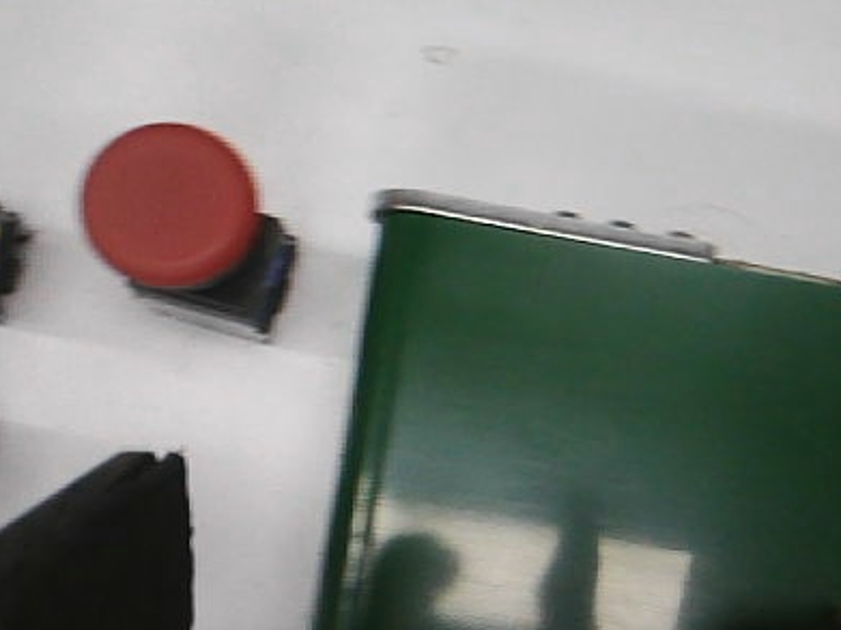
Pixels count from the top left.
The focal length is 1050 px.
the red button at pixel (168, 201) how wide
Give it in millimeters.
37 millimeters

